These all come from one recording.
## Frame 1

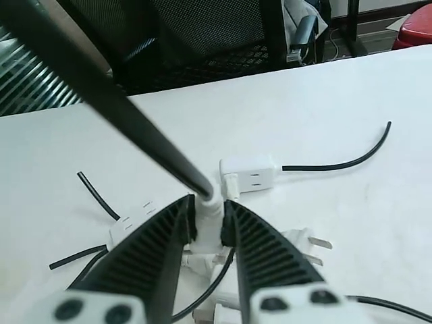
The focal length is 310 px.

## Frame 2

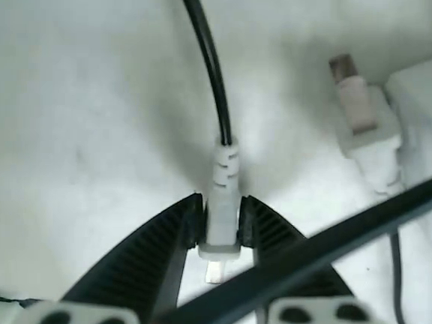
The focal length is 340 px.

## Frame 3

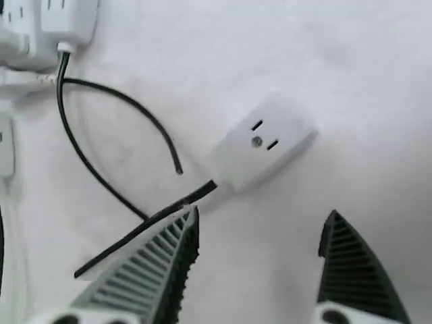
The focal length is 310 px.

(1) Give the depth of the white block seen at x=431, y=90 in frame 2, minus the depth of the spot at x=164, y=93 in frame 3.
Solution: -0.085m
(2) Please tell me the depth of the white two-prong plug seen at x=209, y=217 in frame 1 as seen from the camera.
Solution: 0.122m
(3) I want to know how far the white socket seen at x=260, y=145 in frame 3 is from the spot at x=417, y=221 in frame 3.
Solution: 0.077m
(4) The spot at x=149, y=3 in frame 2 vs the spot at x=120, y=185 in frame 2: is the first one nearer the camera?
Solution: yep
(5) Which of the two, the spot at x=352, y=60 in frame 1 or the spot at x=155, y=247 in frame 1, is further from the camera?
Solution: the spot at x=352, y=60 in frame 1
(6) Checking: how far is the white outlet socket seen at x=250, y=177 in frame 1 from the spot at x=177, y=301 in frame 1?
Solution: 0.118m
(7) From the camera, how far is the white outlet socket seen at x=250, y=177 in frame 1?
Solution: 0.276m
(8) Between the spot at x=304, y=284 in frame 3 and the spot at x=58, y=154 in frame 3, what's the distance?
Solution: 0.163m
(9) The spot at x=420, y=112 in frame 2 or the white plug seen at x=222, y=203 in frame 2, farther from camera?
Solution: the white plug seen at x=222, y=203 in frame 2
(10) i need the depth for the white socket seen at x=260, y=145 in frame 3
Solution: 0.150m
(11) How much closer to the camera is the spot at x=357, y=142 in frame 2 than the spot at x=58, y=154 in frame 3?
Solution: 0.106m
